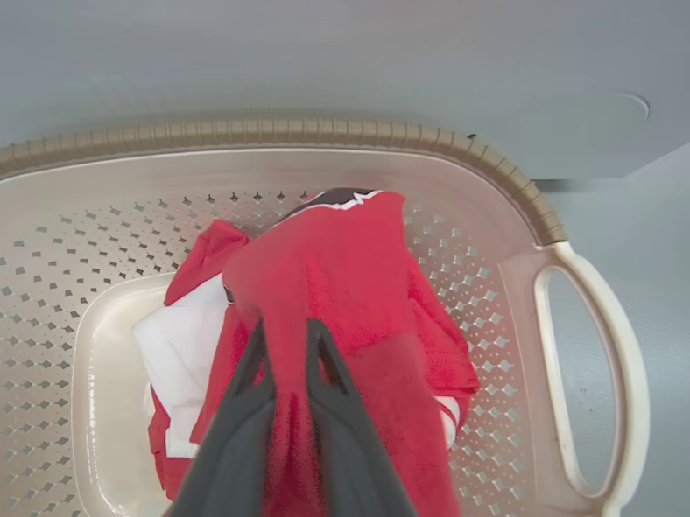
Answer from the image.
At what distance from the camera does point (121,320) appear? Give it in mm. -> 255 mm.
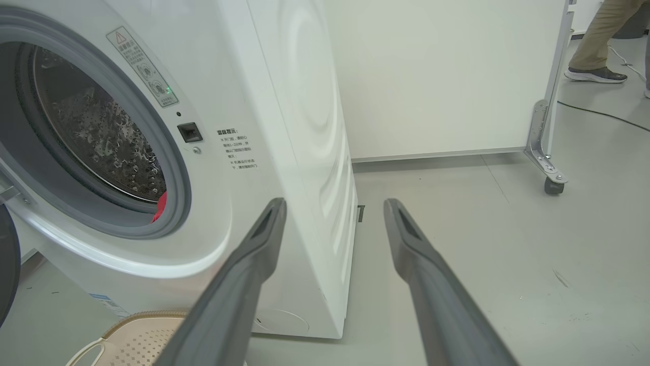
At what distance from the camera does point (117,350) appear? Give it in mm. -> 482 mm.
